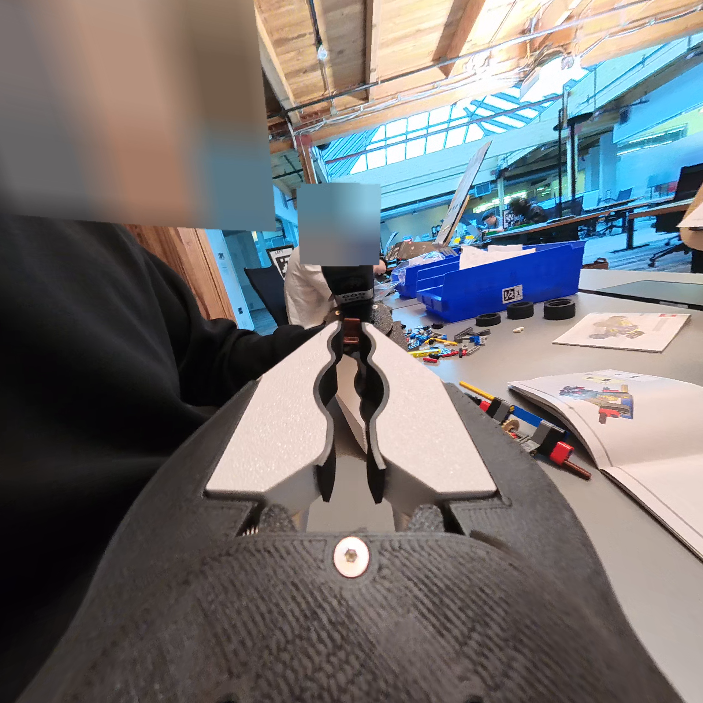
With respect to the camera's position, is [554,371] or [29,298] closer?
[29,298]

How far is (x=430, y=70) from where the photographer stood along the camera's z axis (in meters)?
4.392

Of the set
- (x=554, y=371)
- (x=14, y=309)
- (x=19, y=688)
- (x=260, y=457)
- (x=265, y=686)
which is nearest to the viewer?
(x=265, y=686)

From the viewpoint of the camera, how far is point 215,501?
0.062 meters

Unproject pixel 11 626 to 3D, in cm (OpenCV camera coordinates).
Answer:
(-17.9, 14.5, 15.5)

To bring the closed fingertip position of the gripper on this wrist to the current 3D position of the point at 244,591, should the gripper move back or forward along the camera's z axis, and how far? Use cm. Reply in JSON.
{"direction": "back", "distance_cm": 10.7}

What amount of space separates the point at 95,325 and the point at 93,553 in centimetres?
16.2

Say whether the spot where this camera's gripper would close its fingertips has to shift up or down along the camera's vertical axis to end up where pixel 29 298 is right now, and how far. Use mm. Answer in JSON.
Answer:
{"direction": "up", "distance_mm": 21}

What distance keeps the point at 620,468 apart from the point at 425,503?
203 millimetres

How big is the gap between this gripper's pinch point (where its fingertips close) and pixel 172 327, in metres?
0.308

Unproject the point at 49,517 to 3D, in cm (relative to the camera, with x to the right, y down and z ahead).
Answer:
(-17.9, 9.8, 17.4)

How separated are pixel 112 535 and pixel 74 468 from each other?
0.053 m

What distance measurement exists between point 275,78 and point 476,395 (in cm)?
473.4

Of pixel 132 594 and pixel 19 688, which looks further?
pixel 19 688

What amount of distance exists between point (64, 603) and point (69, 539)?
33 mm

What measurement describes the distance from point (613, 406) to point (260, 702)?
27.3 cm

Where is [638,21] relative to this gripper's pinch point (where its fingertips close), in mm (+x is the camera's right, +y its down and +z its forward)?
(3803, -4362, 3762)

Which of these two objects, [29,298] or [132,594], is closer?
[132,594]

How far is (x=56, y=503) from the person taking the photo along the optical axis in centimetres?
17.8

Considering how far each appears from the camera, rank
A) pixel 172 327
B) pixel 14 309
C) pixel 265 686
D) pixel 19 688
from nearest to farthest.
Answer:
1. pixel 265 686
2. pixel 19 688
3. pixel 14 309
4. pixel 172 327

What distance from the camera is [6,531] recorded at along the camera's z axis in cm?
15.9

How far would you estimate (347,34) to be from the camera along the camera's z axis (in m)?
3.522

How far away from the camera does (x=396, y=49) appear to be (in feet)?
12.919

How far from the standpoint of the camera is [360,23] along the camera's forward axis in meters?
3.428

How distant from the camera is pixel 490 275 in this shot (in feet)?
1.888

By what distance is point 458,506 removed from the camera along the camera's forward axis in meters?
0.061

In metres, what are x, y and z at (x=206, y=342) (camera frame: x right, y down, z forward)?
(-0.196, -0.013, 0.399)
